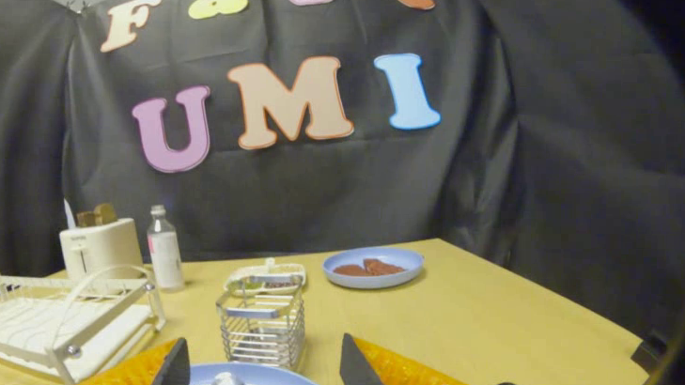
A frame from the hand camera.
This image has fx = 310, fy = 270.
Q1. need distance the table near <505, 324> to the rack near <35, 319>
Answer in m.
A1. 0.717 m

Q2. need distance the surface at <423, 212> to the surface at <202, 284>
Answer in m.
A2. 0.638 m

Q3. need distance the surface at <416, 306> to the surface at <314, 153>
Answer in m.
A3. 0.634 m

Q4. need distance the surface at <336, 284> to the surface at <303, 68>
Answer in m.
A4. 0.758 m

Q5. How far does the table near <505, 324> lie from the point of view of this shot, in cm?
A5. 31.3 cm

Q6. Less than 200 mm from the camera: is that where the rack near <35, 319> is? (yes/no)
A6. no

